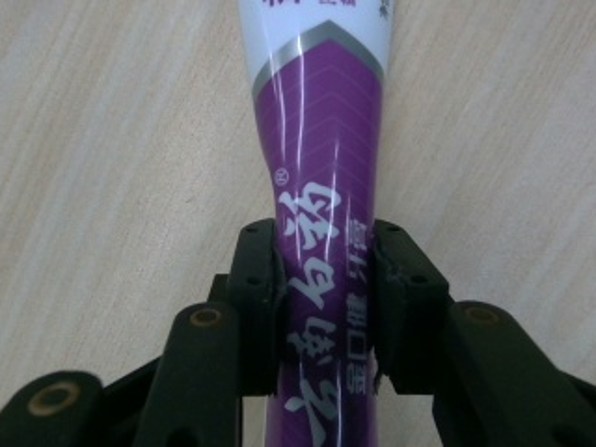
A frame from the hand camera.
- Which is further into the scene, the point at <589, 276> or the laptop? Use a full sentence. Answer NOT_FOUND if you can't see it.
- NOT_FOUND
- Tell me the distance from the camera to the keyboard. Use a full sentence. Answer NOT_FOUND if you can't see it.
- NOT_FOUND
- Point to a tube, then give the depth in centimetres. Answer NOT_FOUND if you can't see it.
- <321, 140>, 8 cm
